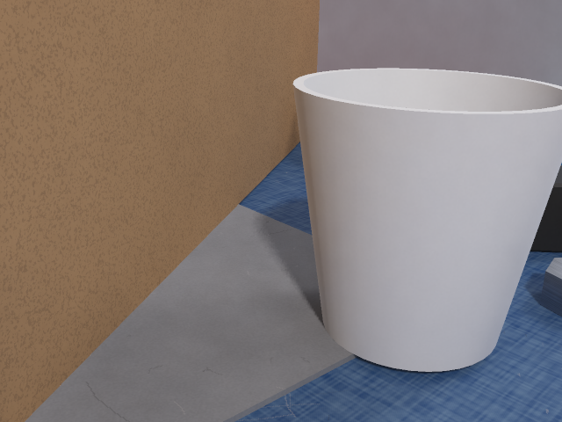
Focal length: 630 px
> Nearer to camera: the cup @ (424,205), or point (494,40)?
cup @ (424,205)
> Between point (457,272) and point (304,285), which is nearer the lens?
point (457,272)
> From where this photo was taken, how far away is point (349,259)? I need it in meters. Digits only.
0.180
